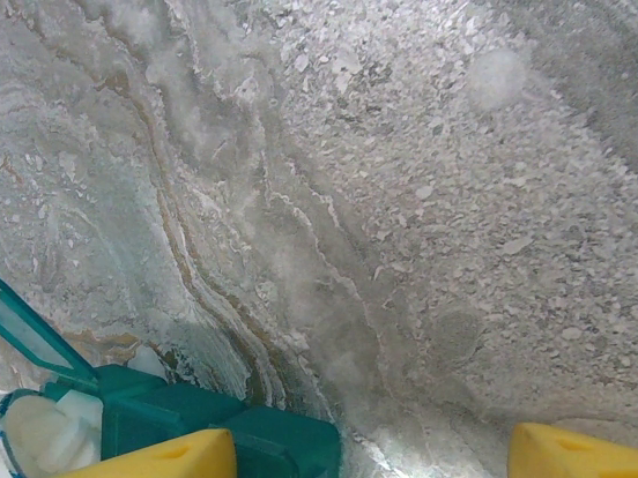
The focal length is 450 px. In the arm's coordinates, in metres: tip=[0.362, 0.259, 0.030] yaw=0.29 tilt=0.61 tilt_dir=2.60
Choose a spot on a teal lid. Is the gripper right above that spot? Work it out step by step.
Teal lid: pixel (21, 326)
Spot straight below the gripper: (397, 428)
Error right in the picture ~ -0.082 m
Error up in the picture ~ 0.026 m
Picture right, in the arm's axes = (cos(yaw), sin(yaw)) = (cos(0.29), sin(0.29)) = (0.958, 0.286)
Picture up, in the arm's axes = (-sin(yaw), cos(yaw)) = (-0.286, 0.958)
Move = error right * picture right + error up * picture up = -0.082 * (0.958, 0.286) + 0.026 * (-0.286, 0.958) = (-0.086, 0.001) m
Goal = tip + move = (0.362, 0.259) + (-0.086, 0.001) = (0.276, 0.260) m
Length of the move = sqrt((-0.086)**2 + 0.001**2) = 0.086 m
Lined up (within 0.02 m)? 0.086 >= 0.02, so no
